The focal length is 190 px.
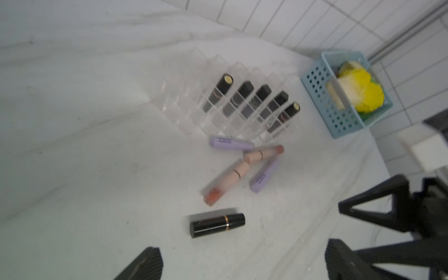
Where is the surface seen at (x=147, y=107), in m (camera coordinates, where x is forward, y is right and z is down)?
(0.289, -0.114, -0.045)

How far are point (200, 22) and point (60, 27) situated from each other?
24.2cm

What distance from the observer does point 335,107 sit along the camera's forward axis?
1.524ft

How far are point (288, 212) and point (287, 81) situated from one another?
31.4 cm

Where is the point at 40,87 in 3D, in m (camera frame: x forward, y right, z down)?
(0.238, -0.217, -0.058)

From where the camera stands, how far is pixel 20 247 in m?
0.182

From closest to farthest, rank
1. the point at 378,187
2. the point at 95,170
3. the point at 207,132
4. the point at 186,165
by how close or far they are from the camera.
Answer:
1. the point at 378,187
2. the point at 95,170
3. the point at 186,165
4. the point at 207,132

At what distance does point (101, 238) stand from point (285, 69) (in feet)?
1.677

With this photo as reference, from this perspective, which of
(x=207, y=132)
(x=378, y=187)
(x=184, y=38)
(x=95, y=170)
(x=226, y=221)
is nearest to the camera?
(x=378, y=187)

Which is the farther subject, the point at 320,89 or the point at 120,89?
the point at 320,89

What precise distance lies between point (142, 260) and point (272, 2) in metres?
0.531

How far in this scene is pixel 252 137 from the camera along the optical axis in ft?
1.188

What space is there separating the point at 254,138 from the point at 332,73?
10.55 inches

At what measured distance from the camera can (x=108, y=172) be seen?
0.236 metres

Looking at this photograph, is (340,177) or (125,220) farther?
(340,177)

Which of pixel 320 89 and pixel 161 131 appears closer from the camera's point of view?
pixel 161 131

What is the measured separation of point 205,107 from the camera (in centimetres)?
33.8

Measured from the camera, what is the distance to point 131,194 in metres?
0.238

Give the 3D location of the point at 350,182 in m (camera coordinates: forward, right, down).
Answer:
(0.467, 0.327, 0.103)

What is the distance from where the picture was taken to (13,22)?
0.823 ft

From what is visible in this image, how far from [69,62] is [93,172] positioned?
0.476ft

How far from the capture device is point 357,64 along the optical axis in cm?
58.0

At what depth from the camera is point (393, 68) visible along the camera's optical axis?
0.637 m
